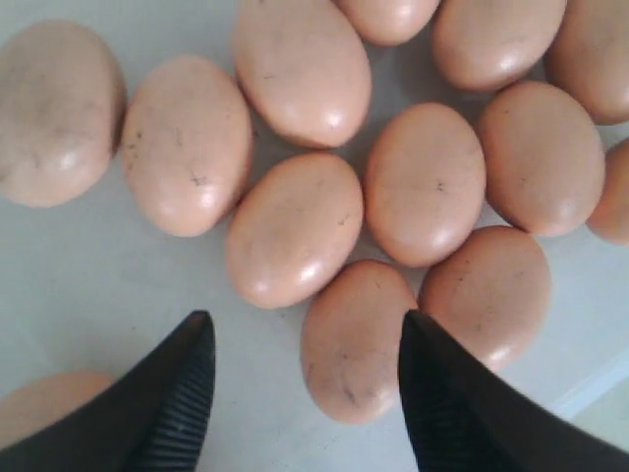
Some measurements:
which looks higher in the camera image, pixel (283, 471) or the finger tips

the finger tips

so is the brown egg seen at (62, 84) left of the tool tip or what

yes

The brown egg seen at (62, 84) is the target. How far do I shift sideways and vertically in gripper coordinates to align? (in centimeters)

left: 6.9 and up: 5.8

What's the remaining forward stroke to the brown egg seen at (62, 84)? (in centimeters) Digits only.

4.0

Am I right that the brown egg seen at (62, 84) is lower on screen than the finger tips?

no

